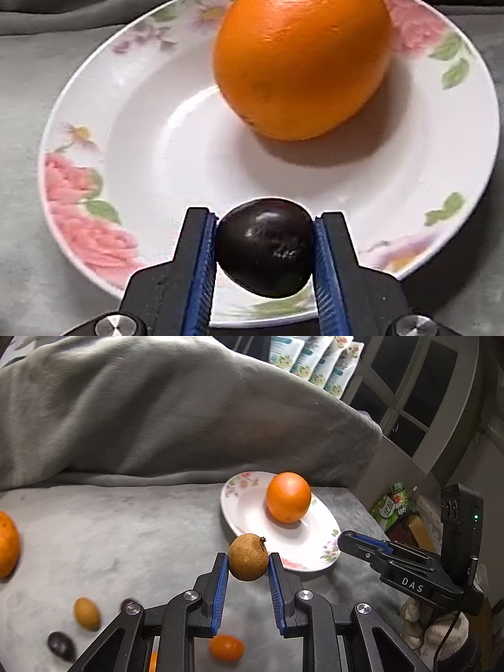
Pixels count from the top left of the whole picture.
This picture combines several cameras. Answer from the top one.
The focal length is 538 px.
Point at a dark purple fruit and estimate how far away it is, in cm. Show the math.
Pixel: (265, 245)
Edges: (265, 198), (265, 297)
Size in the image = 297 - 198 = 99 px
True size ~ 2.2 cm
Distance from the camera = focal length * true size / size in the image = 538 * 2.2 / 99 = 12.0 cm
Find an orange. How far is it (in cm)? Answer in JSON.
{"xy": [302, 61], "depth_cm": 18.3}
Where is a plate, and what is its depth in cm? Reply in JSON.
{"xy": [97, 186], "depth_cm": 20.2}
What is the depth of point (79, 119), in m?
0.22
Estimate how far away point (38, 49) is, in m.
0.32
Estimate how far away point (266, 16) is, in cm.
19.0
